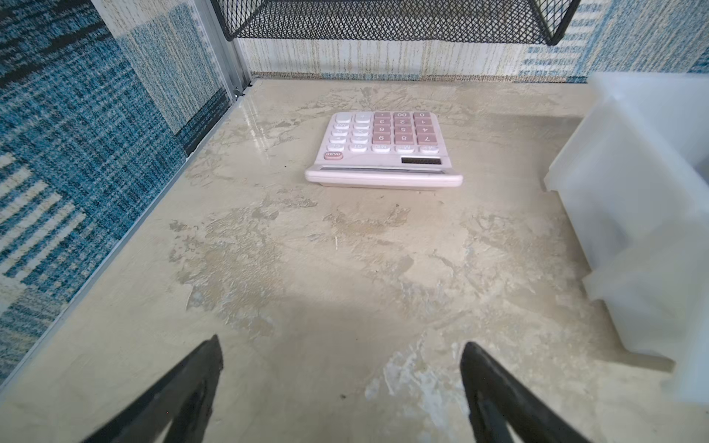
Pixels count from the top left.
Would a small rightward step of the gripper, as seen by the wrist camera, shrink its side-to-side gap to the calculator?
yes
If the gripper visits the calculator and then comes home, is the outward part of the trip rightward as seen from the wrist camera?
yes
